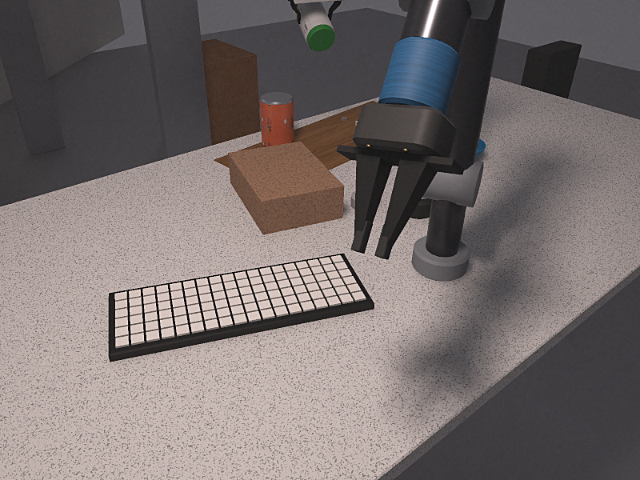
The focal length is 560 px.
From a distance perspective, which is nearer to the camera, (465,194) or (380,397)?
(380,397)

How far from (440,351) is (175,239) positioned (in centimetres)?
47.7

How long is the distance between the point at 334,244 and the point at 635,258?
0.495 m

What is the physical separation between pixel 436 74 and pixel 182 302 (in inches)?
19.54

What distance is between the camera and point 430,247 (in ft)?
2.787

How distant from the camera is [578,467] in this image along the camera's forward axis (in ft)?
5.208

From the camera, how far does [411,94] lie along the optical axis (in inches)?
16.73

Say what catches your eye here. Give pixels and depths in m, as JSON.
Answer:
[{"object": "keyboard", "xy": [232, 305], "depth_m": 0.771}, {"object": "jar", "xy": [316, 26], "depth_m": 1.162}, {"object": "box", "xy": [286, 186], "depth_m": 0.958}, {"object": "can", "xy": [277, 118], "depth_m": 1.203}]

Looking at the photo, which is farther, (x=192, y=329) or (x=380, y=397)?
(x=192, y=329)

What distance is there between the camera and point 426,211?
99.3cm

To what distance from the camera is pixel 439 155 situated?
1.400 feet

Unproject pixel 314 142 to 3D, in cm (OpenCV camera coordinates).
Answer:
(-1.2, -22.4, 128.2)

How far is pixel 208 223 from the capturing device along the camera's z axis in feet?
3.222

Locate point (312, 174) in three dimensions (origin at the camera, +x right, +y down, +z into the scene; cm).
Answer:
(-1.4, -11.7, 99.8)

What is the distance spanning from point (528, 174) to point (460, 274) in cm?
42.6

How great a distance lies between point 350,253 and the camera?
2.989ft

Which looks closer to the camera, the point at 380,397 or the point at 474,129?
the point at 380,397

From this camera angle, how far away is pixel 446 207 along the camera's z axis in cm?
79.8
